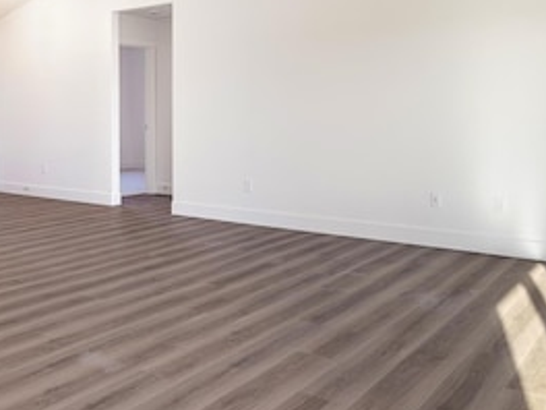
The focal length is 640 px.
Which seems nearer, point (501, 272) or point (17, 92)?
point (501, 272)

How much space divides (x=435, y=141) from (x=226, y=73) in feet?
7.89

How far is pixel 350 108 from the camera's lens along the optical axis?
598 centimetres

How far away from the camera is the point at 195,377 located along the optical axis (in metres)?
3.01

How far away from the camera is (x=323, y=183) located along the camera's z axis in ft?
20.5

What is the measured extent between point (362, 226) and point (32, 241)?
9.97 ft

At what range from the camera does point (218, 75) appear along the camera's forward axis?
6.81m

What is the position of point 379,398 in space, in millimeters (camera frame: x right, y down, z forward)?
(448, 791, 2819)

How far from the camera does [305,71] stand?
620 cm

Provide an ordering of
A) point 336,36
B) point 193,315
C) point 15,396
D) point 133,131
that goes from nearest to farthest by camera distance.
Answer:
1. point 15,396
2. point 193,315
3. point 336,36
4. point 133,131

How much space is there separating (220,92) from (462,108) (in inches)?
104

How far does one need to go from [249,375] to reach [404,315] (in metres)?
1.23

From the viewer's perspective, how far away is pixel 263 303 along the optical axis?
411cm

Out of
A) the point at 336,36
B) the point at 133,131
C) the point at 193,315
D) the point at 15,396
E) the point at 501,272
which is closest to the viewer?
the point at 15,396

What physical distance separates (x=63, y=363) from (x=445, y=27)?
13.1 feet

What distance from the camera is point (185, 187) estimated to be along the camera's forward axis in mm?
7292

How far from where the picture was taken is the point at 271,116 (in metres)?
6.49

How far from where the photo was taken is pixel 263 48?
6.43 m

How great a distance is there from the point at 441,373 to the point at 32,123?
293 inches

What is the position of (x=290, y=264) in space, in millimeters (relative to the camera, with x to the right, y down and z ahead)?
(141, 435, 5120)

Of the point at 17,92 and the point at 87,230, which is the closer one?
the point at 87,230

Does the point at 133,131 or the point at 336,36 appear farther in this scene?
the point at 133,131

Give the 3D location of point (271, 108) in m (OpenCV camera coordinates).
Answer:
(-0.01, -0.99, 6.47)
